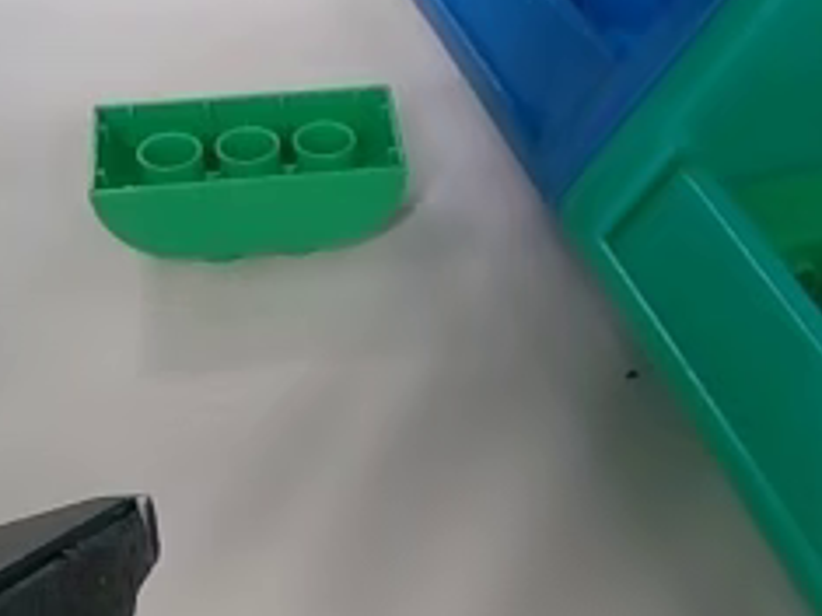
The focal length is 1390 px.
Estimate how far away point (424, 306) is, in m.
0.293
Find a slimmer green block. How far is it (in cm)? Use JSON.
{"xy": [260, 173], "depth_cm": 27.9}
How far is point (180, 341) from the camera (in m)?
0.282
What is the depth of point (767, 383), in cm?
22.7
